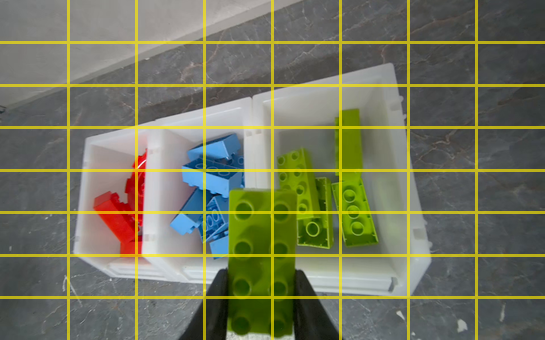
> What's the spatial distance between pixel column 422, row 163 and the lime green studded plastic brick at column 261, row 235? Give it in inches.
8.3
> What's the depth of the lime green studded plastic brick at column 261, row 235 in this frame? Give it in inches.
3.2
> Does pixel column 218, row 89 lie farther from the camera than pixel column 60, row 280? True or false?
False
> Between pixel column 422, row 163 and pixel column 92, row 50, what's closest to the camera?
pixel column 422, row 163
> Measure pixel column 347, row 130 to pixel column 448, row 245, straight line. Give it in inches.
5.6
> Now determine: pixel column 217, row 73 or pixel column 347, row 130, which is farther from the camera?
pixel column 217, row 73
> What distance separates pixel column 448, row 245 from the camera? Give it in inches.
7.3
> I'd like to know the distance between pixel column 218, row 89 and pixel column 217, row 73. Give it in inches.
1.1
